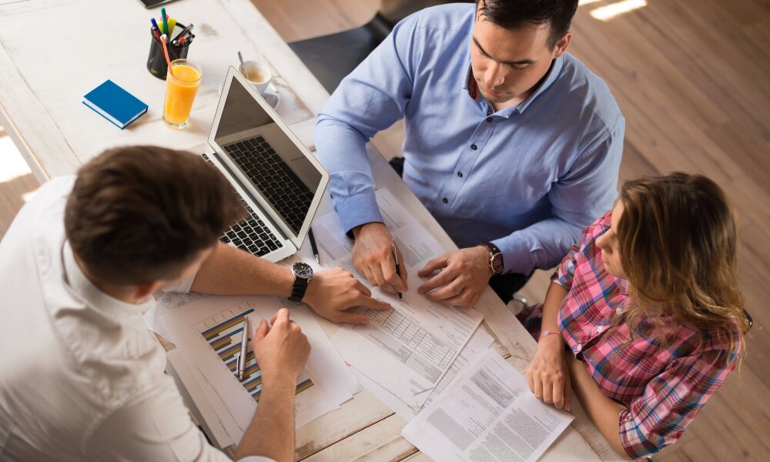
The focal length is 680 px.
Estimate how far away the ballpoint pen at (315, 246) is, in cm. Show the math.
Opposite edges: (309, 228), (319, 264)
Physical size parallel to the image plane ≈ 8.1 cm
Apparent size = √((319 - 309)² + (264 - 228)²) = 37 px
Depth = focal length × physical size / apparent size = 680 × 8.1 / 37 = 148.9 cm
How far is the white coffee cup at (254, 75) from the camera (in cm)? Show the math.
Opposite edges: (244, 61), (267, 87)
Physical size parallel to the image plane ≈ 8.7 cm
Apparent size = √((267 - 244)² + (87 - 61)²) = 35 px
Depth = focal length × physical size / apparent size = 680 × 8.7 / 35 = 169.0 cm
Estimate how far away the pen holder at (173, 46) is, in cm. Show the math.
Opposite edges: (160, 24), (160, 79)
Physical size parallel to the image plane ≈ 13.1 cm
Apparent size = 79 - 24 = 55 px
Depth = focal length × physical size / apparent size = 680 × 13.1 / 55 = 162.0 cm
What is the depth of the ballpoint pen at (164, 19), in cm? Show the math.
Opposite edges: (163, 7), (166, 35)
Physical size parallel to the image plane ≈ 6.7 cm
Apparent size = √((166 - 163)² + (35 - 7)²) = 28 px
Depth = focal length × physical size / apparent size = 680 × 6.7 / 28 = 162.7 cm
